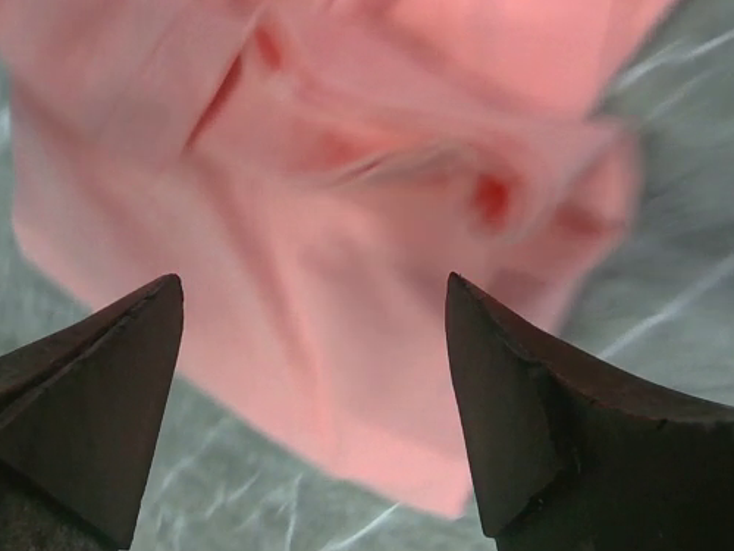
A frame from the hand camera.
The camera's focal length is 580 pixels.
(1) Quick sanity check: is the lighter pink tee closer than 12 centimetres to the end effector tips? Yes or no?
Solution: yes
